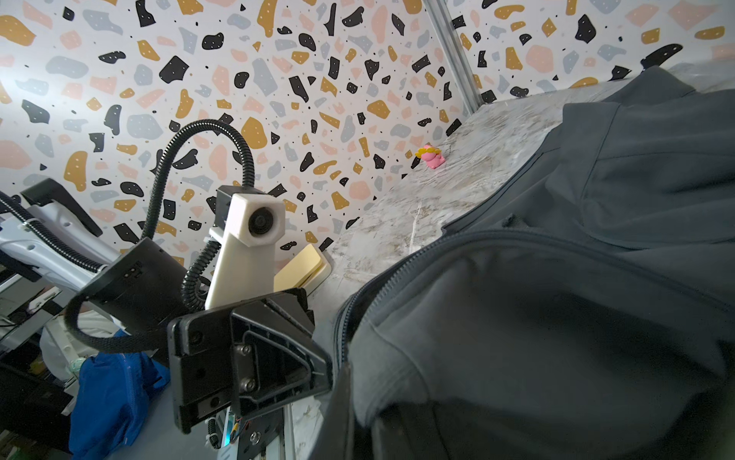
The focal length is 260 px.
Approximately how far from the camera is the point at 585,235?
10.27 inches

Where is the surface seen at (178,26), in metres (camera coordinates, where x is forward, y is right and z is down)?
(0.527, -0.375, -0.387)

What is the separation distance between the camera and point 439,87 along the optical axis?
724mm

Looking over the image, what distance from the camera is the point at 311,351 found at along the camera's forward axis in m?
0.140

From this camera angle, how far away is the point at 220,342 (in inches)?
6.47

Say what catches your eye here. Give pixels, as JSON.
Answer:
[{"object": "jacket", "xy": [556, 286]}]

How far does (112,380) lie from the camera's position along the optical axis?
57.6 centimetres

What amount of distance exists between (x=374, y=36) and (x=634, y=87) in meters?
0.530

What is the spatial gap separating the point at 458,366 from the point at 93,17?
31.04 inches

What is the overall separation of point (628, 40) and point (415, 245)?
1.528ft

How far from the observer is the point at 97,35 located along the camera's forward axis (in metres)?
0.491

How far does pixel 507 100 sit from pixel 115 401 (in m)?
1.140

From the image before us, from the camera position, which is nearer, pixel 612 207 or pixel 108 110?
pixel 612 207

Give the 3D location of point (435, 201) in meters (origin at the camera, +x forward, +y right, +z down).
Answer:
(0.504, 0.144, -0.048)

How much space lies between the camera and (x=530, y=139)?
1.510ft

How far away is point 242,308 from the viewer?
16.8cm

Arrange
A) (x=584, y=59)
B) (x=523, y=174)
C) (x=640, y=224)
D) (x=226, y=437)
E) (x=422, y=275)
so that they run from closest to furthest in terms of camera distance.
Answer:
1. (x=422, y=275)
2. (x=640, y=224)
3. (x=226, y=437)
4. (x=523, y=174)
5. (x=584, y=59)

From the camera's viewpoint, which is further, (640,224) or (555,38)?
(555,38)
